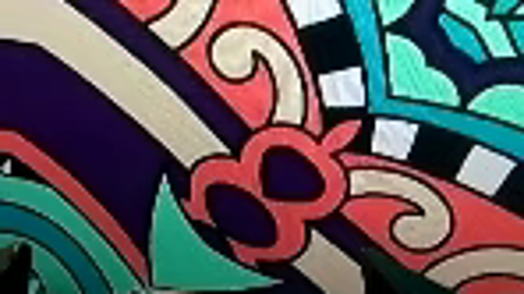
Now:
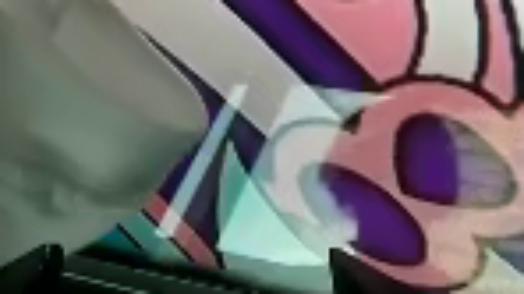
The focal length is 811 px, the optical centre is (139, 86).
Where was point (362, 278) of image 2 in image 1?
on the gripper
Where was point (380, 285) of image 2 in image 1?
on the gripper
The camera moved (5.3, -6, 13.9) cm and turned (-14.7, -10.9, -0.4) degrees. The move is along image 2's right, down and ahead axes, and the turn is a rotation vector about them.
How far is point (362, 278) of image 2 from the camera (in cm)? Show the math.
Same point in image 1: it moves with the camera, so can't triangulate
Depth: about 17.0 cm
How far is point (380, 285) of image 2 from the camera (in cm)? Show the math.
Same point in image 1: it moves with the camera, so can't triangulate
Depth: about 16.6 cm
